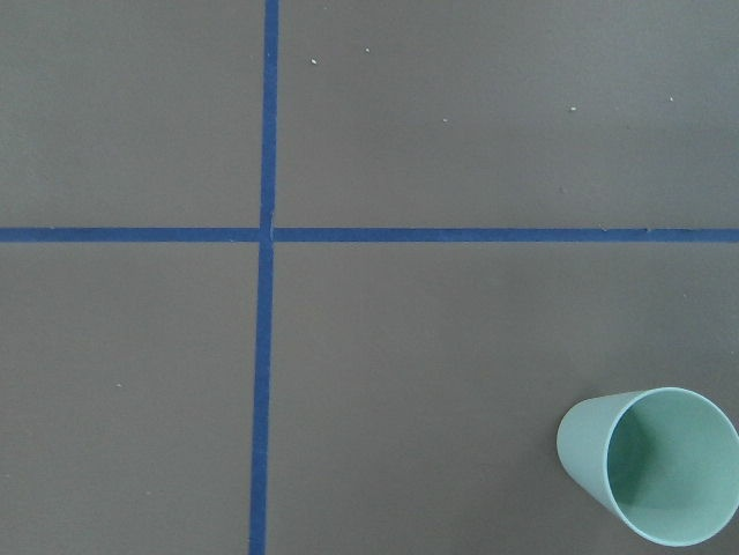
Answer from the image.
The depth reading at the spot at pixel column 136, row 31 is 15 inches.
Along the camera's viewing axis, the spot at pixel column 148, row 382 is 14 inches out.
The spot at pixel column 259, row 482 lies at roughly 13 inches from the camera.
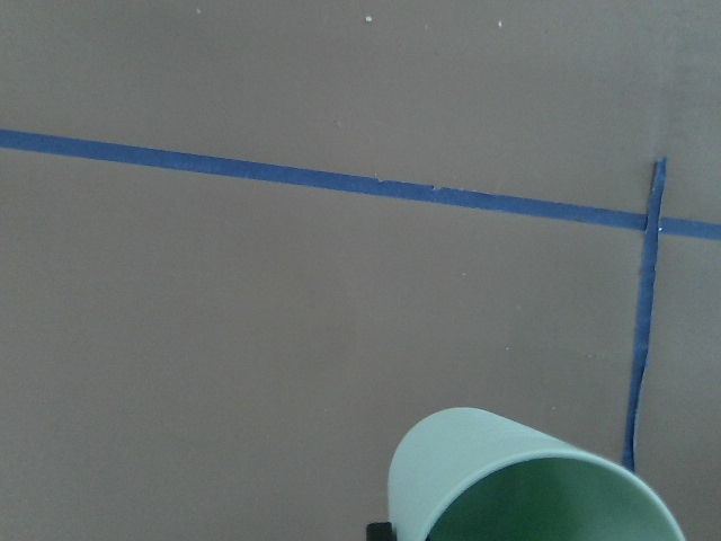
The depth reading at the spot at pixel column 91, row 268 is 11 inches.
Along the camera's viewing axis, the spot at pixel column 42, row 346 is 11 inches out.
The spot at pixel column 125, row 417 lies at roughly 11 inches from the camera.
